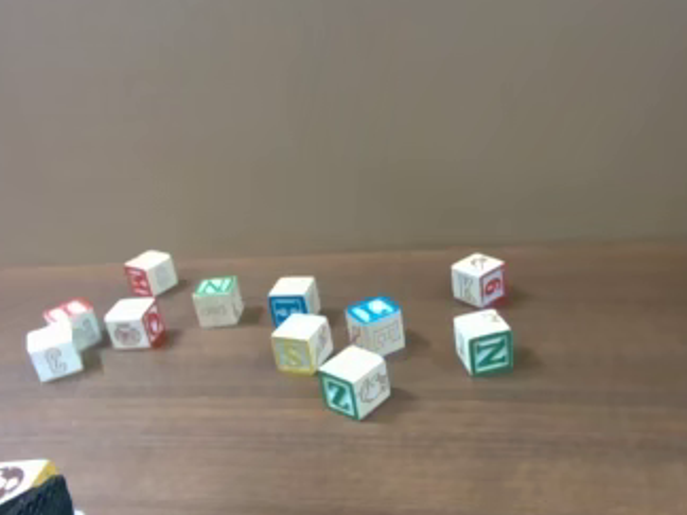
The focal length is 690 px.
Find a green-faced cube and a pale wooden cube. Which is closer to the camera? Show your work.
Green-faced cube: at (215, 291), depth ~ 54.5 cm
Pale wooden cube: at (300, 338), depth ~ 46.5 cm
Compare the depths: 46.5 < 54.5
Answer: pale wooden cube
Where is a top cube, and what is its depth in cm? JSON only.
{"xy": [149, 272], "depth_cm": 60.9}
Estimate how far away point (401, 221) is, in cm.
64.6
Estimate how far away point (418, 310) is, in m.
0.539
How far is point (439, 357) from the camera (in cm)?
47.4
